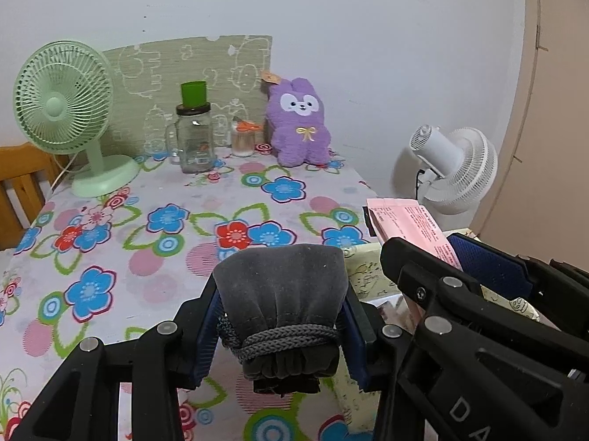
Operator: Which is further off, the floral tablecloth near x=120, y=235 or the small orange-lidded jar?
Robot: The small orange-lidded jar.
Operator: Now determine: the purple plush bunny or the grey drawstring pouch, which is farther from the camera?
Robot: The purple plush bunny.
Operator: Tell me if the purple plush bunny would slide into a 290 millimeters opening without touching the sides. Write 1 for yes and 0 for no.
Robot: 1
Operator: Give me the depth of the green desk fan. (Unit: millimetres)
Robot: 324 millimeters.
